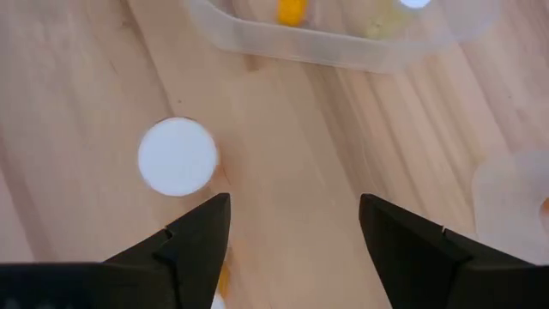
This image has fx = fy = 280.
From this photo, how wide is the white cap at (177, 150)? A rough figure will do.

4 cm.

